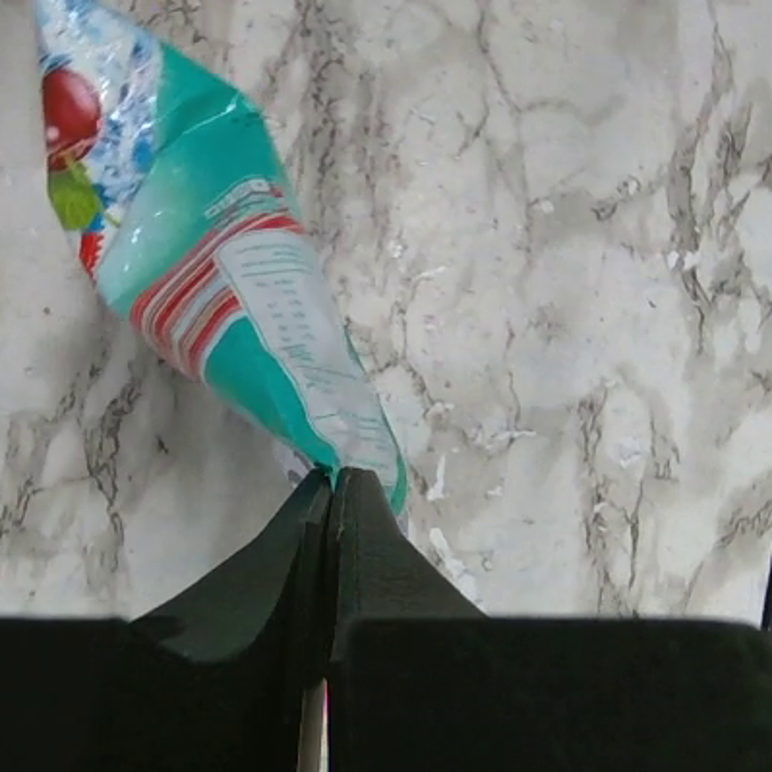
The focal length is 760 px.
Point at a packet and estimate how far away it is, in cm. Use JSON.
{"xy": [171, 194], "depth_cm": 16.6}
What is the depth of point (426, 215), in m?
0.315
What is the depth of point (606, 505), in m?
0.335
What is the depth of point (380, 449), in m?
0.153
